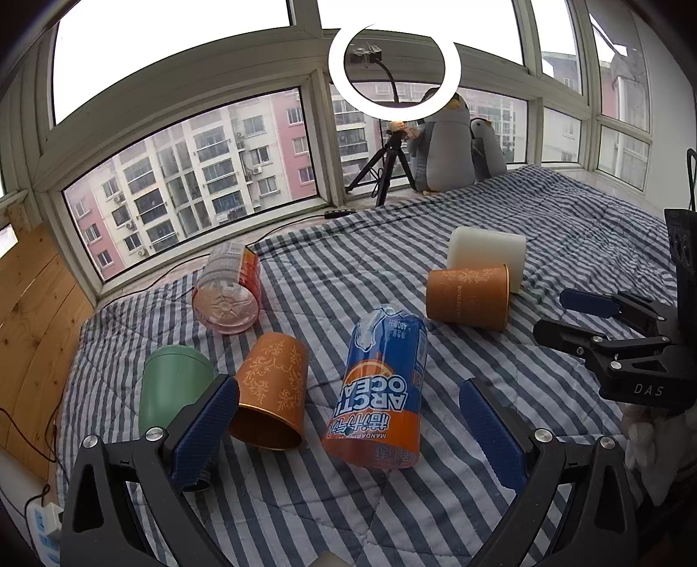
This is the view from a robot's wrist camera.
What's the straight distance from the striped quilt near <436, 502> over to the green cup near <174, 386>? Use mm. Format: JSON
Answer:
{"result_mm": 216}
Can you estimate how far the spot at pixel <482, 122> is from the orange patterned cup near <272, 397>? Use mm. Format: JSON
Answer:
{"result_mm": 832}
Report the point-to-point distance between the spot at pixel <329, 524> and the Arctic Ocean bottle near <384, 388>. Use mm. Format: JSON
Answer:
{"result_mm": 112}
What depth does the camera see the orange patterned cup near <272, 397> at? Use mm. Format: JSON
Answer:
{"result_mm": 167}
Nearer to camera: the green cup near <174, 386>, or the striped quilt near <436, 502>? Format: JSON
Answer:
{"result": "striped quilt"}
